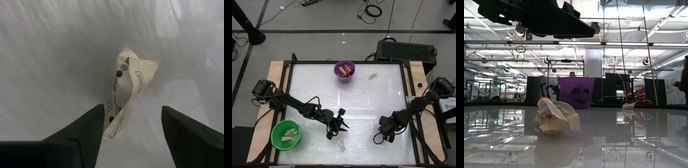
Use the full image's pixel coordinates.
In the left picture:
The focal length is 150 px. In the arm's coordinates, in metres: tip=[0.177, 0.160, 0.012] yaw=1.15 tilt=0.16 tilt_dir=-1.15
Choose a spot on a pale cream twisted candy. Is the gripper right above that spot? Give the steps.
Pale cream twisted candy: pixel (124, 91)
Where the gripper would land: (135, 99)
Error right in the picture ≈ -0.008 m
Error up in the picture ≈ 0.018 m
Picture right, in the arm's axes = (cos(yaw), sin(yaw)) = (cos(1.15), sin(1.15)) = (0.408, 0.913)
Picture up, in the arm's axes = (-sin(yaw), cos(yaw)) = (-0.913, 0.408)
Move = error right × picture right + error up × picture up = -0.008 × (0.408, 0.913) + 0.018 × (-0.913, 0.408) = (-0.020, 0.000) m
Target = tip + move = (0.177, 0.160) + (-0.020, 0.000) = (0.157, 0.160) m
Distance to move = √((-0.020)² + 0.000²) = 0.02000 m
Lined up (within 0.02 m)? 0.02000 ≥ 0.02, so no
